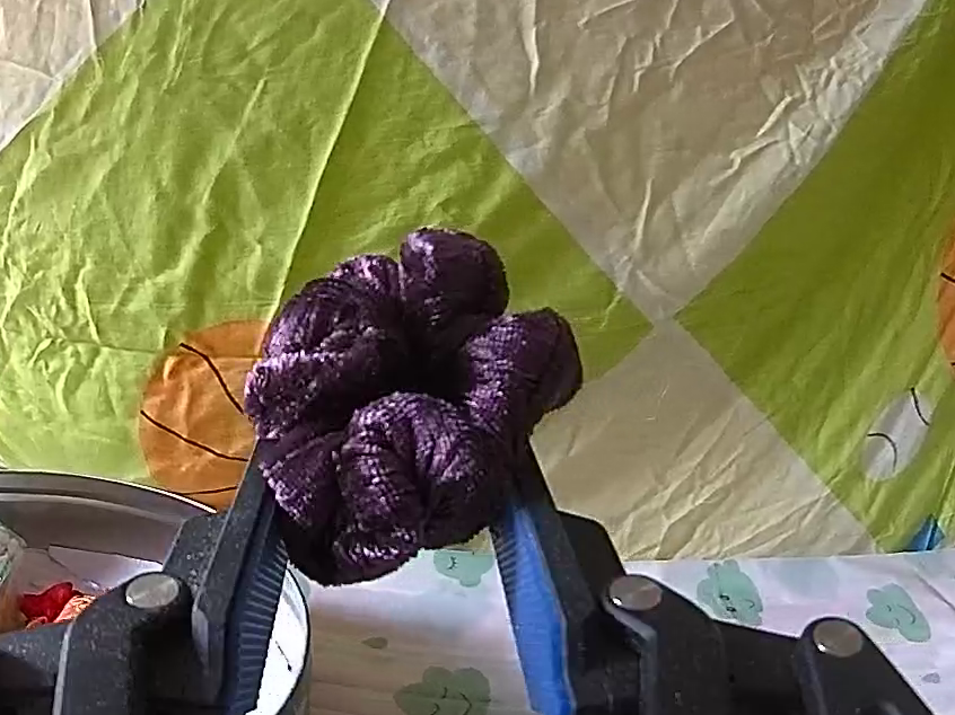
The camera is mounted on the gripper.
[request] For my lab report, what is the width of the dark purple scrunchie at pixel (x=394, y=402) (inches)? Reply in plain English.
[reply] For the dark purple scrunchie at pixel (x=394, y=402), the width is 2.2 inches.
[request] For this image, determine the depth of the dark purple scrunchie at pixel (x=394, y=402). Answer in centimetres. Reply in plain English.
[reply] In this image, the depth of the dark purple scrunchie at pixel (x=394, y=402) is roughly 10.5 centimetres.
